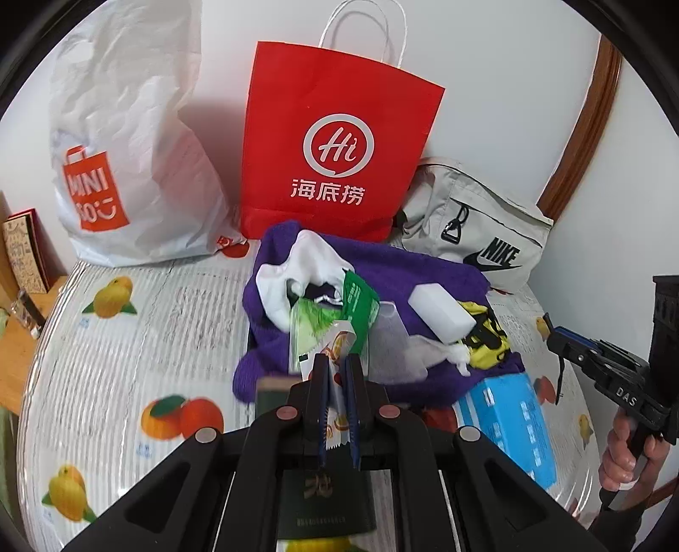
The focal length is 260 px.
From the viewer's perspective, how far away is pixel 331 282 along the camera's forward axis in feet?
0.96

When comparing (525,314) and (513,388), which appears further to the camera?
(525,314)

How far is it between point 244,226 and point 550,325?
0.39 meters

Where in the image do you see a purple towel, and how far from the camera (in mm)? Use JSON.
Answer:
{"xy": [425, 272], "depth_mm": 388}

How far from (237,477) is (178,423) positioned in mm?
195

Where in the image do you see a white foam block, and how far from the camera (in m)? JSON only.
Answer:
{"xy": [441, 312], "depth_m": 0.299}

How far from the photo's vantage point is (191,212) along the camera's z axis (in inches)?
10.09

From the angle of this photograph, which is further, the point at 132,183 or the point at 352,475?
the point at 132,183

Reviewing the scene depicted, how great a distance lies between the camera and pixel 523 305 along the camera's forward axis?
450mm

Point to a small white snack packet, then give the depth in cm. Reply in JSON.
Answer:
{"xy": [338, 340], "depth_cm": 14.4}

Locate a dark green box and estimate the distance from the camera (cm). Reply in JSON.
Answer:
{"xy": [323, 501], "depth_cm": 12.7}

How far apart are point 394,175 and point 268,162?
165 mm

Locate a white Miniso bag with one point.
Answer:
[127,161]

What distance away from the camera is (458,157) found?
42.3 cm

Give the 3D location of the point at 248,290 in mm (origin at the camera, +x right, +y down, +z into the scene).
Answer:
(-89, -4, 259)

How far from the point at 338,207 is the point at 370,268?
9.8 cm

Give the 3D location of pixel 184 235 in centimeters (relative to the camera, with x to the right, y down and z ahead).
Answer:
(-18.0, -7.1, 26.9)

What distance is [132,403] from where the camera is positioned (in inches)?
6.94

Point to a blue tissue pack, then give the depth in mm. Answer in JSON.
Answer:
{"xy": [514, 421], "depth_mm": 199}

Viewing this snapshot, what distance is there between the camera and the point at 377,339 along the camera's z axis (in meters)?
0.28

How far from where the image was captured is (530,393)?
0.736ft

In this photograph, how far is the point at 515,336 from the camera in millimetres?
374

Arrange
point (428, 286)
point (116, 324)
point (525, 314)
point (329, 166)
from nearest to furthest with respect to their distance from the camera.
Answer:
1. point (116, 324)
2. point (329, 166)
3. point (428, 286)
4. point (525, 314)
